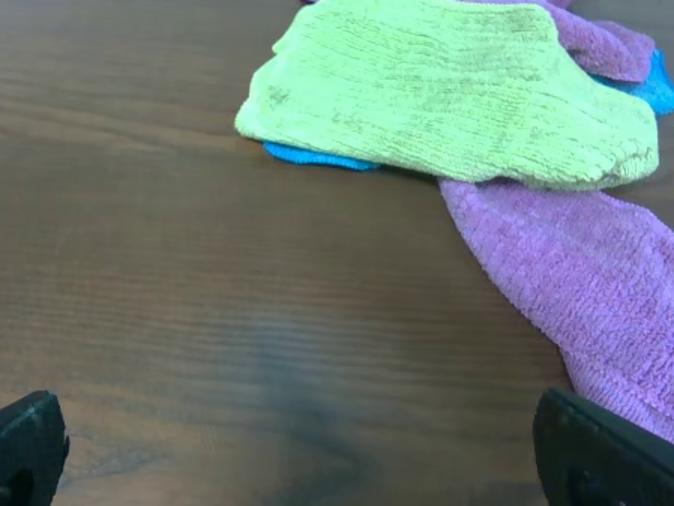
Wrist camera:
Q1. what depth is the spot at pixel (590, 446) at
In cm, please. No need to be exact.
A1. 8

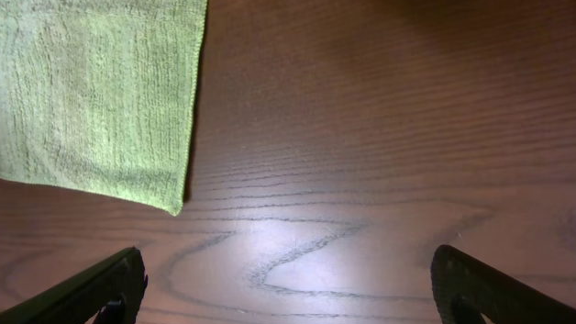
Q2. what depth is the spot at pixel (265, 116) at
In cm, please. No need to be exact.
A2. 22

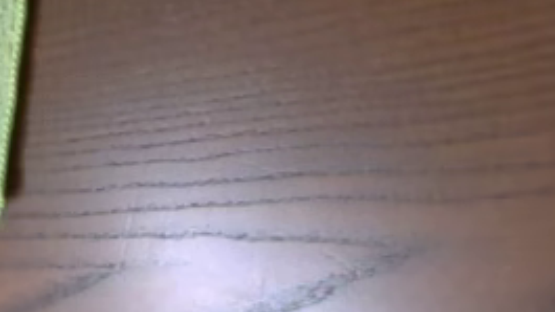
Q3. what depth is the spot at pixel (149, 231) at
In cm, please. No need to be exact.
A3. 25

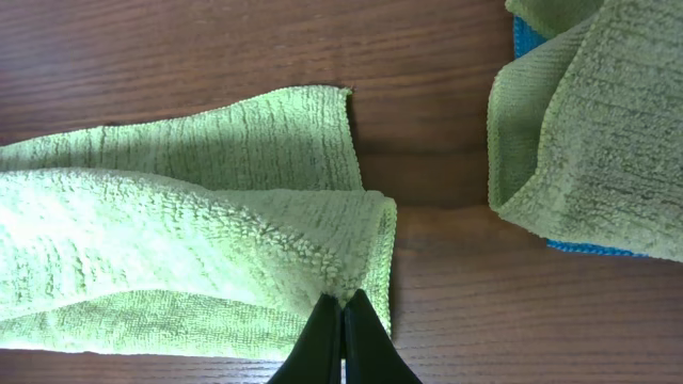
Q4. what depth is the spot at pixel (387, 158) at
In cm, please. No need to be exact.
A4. 17

